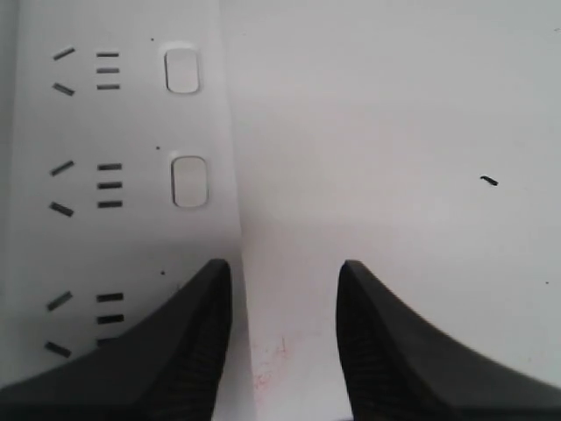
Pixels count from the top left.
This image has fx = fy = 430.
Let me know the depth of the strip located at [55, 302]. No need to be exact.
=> 126 mm.
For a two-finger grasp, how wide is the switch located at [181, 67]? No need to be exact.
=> 12 mm.
